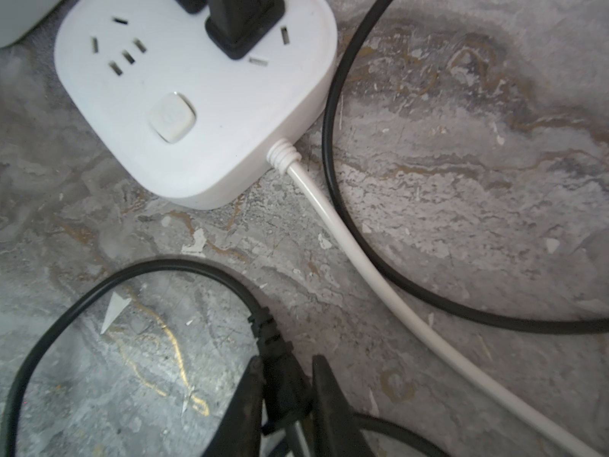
**Question:** How far is the spot at pixel <520, 379> from me, looking through this camera?
A: 6.3cm B: 3.6cm C: 11.1cm
**Answer:** C: 11.1cm

**Question:** Please report the distance between the lens and the spot at pixel <65, 96>.
A: 13.0cm B: 36.9cm C: 21.9cm
**Answer:** A: 13.0cm

**Question:** I want to know how far the spot at pixel <520, 379> is from the spot at pixel <485, 42>.
A: 14.0cm B: 25.1cm
**Answer:** A: 14.0cm

**Question:** How far apart, point to point, are the spot at pixel <475, 273> and the spot at pixel <240, 355>?
A: 18.7cm B: 10.9cm
**Answer:** B: 10.9cm

